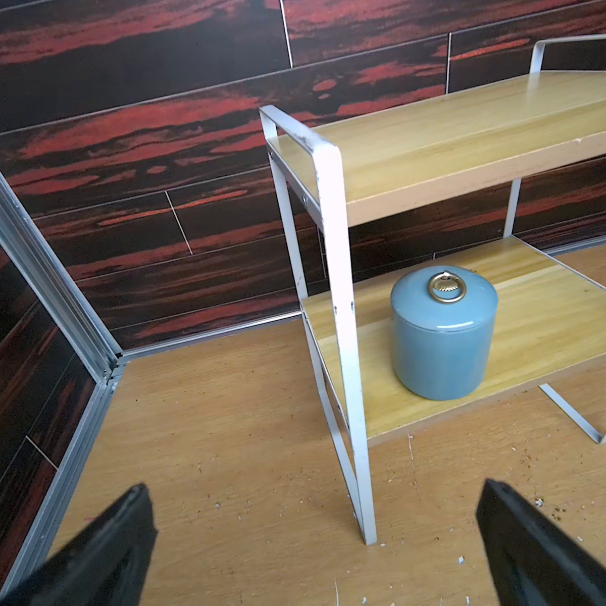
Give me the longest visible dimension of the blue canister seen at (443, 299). 9.6 centimeters
